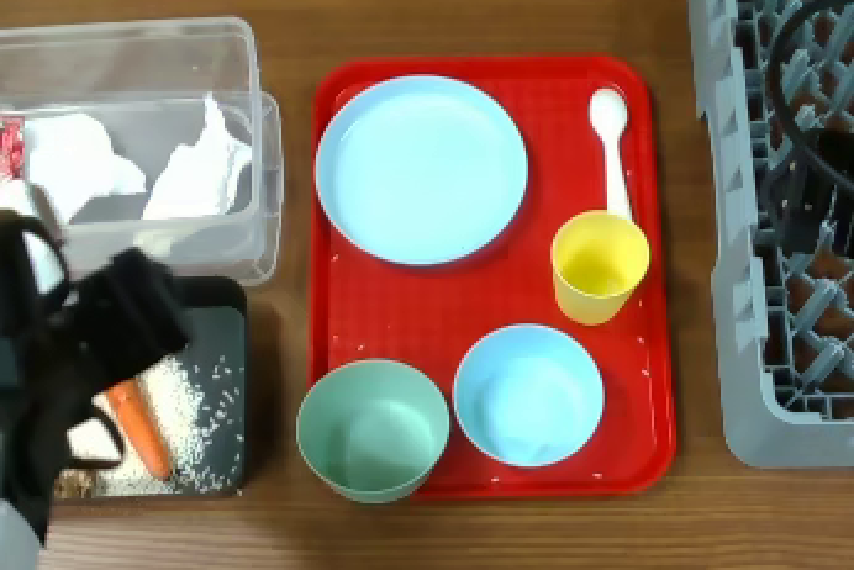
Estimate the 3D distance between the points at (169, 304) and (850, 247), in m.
0.40
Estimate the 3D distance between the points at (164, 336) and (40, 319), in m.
0.12
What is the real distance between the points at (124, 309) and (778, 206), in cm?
39.1
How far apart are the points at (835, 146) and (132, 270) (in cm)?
41.4
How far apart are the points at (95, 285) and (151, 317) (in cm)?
4.1
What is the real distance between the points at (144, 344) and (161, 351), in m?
0.01
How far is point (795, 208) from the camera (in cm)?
62.1
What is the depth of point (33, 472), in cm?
51.8
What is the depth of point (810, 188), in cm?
61.9
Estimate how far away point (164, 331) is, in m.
0.69
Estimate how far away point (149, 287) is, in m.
0.68
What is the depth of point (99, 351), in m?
0.65
